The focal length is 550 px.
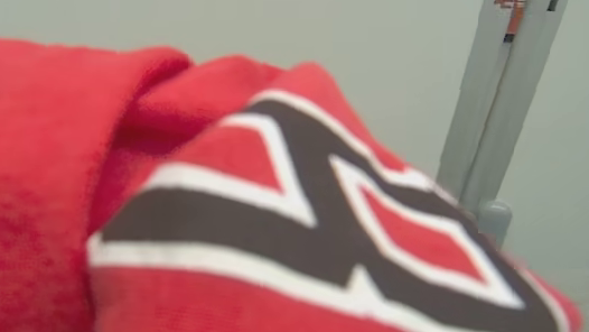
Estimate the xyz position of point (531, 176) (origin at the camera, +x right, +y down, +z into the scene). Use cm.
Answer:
(27.6, 1.5, 71.2)

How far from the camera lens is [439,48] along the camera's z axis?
2.129ft

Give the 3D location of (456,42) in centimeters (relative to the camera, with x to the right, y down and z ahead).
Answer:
(17.0, -13.2, 64.6)

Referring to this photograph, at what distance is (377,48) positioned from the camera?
0.647 meters

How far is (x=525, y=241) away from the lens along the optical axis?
750 millimetres

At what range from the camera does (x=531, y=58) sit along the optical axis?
0.653 m

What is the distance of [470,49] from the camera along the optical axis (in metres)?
0.649

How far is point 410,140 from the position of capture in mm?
692

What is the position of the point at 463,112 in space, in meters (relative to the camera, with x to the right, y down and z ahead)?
(0.189, -0.059, 0.681)

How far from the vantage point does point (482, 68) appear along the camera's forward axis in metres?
0.659

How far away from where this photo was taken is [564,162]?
702 mm

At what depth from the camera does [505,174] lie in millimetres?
711
